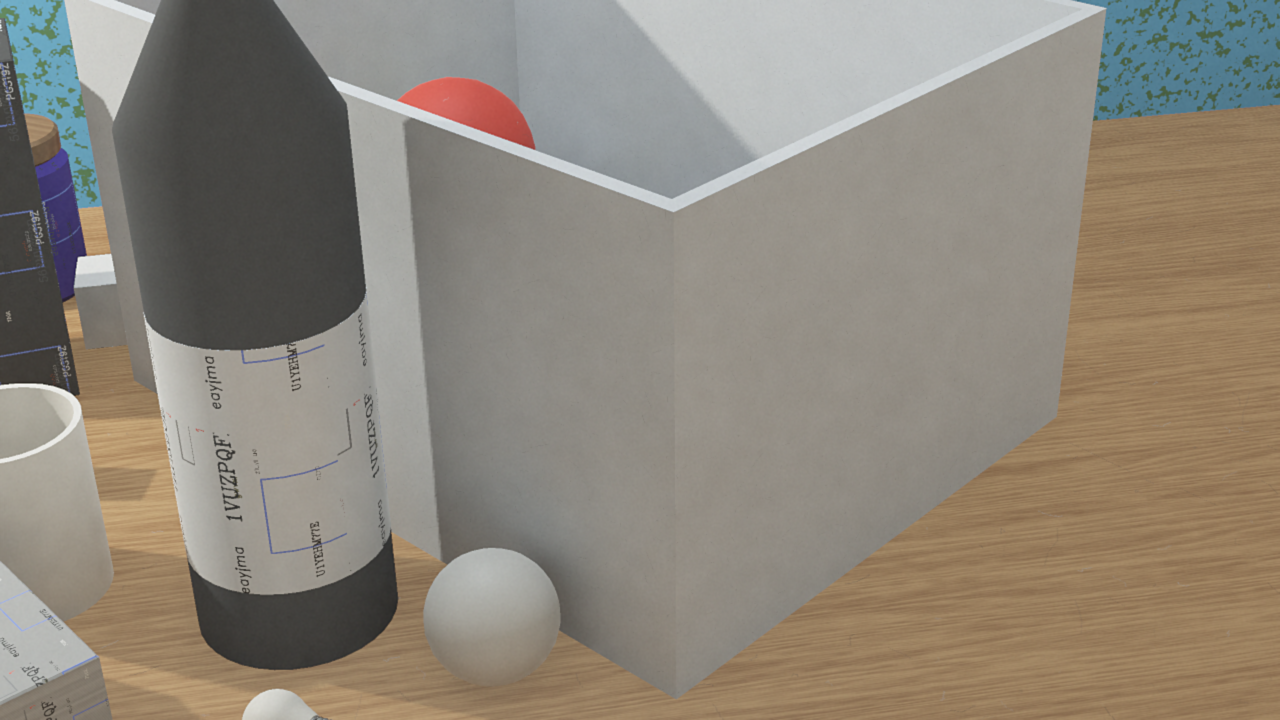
What's the depth of the ball at pixel (491,617) in this frame, in centimetres?
=> 68.5
How far is pixel (727,591) from where the picture was taken, in centimetres?
=> 71.1
Pixel (145,166) vs pixel (1060,317): is the first one nearer the camera? True or false?
=> true
Pixel (95,418) closer than pixel (560,181)? True or false?
=> false
Camera-to-pixel (794,554) range, in centimetres?
=> 74.2
Range to pixel (781,296), in centimetres?
=> 66.9
